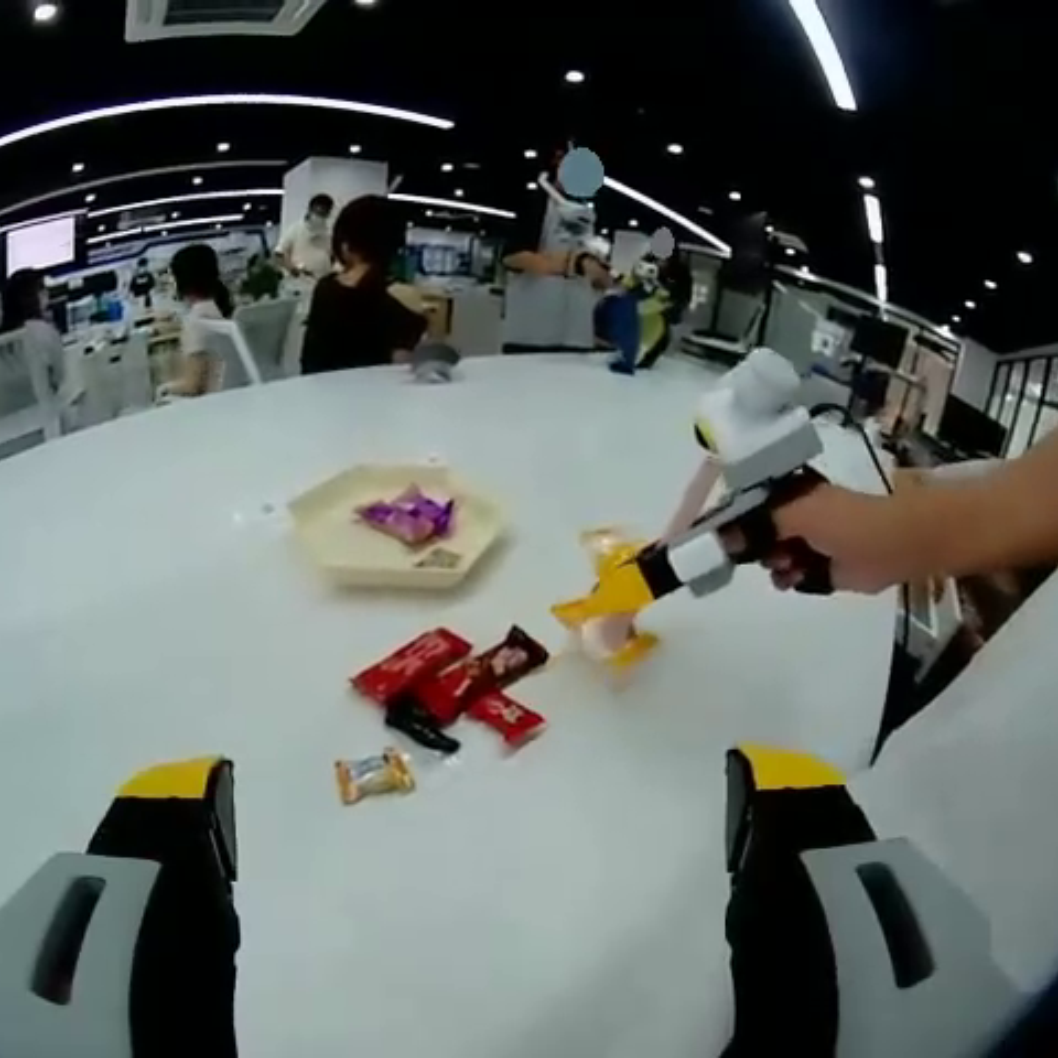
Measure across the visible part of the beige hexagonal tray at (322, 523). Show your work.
Real size ~ 20.2 cm
Edge pixels: (296, 527), (503, 527)
Size in the image = 503 - 296 = 207 px
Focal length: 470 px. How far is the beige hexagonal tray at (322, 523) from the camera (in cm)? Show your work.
Depth = focal length * real size / size in the image = 470 * 20.2 / 207 = 45.9 cm
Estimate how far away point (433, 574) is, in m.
0.38
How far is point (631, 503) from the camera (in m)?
0.56
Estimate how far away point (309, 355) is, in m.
1.13
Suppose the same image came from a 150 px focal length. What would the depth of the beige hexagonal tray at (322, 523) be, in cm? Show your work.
Depth = focal length * real size / size in the image = 150 * 20.2 / 207 = 14.6 cm
